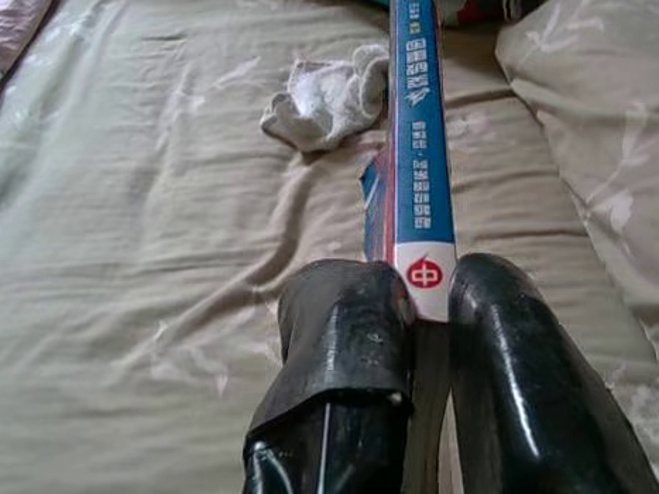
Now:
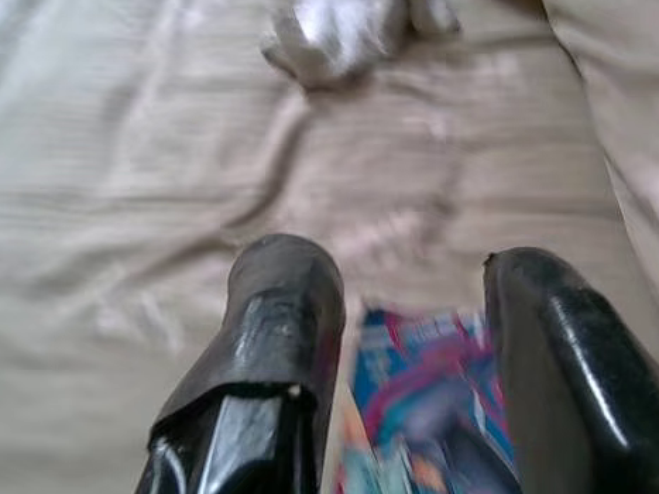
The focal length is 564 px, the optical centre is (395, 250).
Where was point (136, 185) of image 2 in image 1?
[166, 251]
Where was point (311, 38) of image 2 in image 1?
[302, 110]
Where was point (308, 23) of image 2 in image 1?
[299, 97]
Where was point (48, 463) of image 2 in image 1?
[126, 492]
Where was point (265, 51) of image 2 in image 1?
[264, 124]
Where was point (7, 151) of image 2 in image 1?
[45, 233]
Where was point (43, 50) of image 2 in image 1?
[64, 141]
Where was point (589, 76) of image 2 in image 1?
[546, 124]
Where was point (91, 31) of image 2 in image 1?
[105, 121]
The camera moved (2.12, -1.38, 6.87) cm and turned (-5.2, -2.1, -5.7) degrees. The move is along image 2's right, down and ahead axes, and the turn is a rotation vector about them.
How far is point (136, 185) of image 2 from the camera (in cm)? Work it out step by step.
Same point in image 1: (166, 251)
Lens distortion: small
With the camera's turn undone = (166, 251) rotated by (5.2, 2.1, 5.7) degrees = (192, 179)
Parallax in x = 192 - 136 = 56 px
Pixels from centre = 192 - 395 = -203 px
Depth = (focal length * move right - pixels from centre * move ahead) / parallax = (564 * 2.12 - (-203) * 6.87) / 56 = (1195.68 - (-1394.61)) / 56 = 2590.29 / 56 = 46.3 cm
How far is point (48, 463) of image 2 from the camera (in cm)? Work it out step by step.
Same point in image 1: (126, 492)
Lens distortion: small
With the camera's turn undone = (126, 492) rotated by (5.2, 2.1, 5.7) degrees = (140, 405)
Parallax in x = 140 - 48 = 92 px
Pixels from centre = 140 - 395 = -255 px
Depth = (focal length * move right - pixels from centre * move ahead) / parallax = (564 * 2.12 - (-255) * 6.87) / 92 = (1195.68 - (-1751.85)) / 92 = 2947.53 / 92 = 32.0 cm
